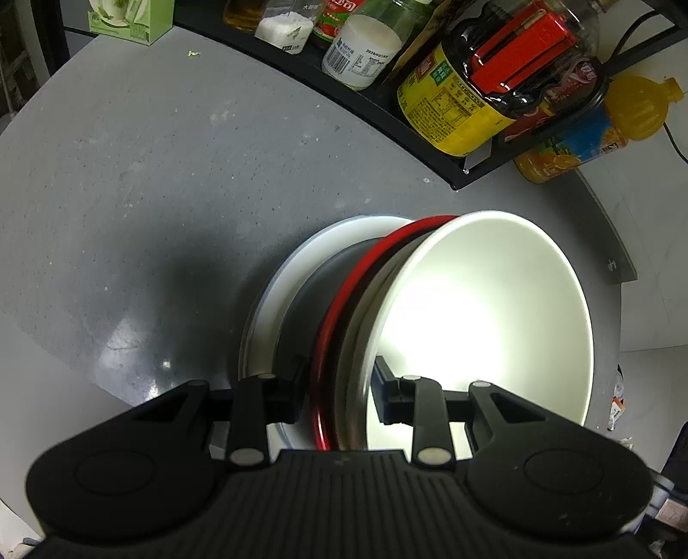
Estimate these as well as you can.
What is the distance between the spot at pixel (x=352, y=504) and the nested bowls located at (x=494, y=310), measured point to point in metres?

0.153m.

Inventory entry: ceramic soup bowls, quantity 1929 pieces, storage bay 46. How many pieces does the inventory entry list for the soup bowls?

The entry lists 1929 pieces.

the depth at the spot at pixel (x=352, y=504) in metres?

0.046m.

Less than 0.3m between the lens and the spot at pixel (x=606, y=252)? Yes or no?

No.

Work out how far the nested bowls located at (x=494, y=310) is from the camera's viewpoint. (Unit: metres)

0.170m.

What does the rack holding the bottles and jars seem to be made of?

Black-painted metal

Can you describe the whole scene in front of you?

A stack of nested bowls, with a white one on top and a red-rimmed one beneath, sits with white dishware on a grey countertop. Behind it, a black rack holds bottles and jars of what look like seasonings, with a green box off to one side. My black gripper reaches in from the bottom, with its fingers around the near edge of the top bowls.

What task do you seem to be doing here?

I seem to be stacking or unstacking bowls on a countertop.

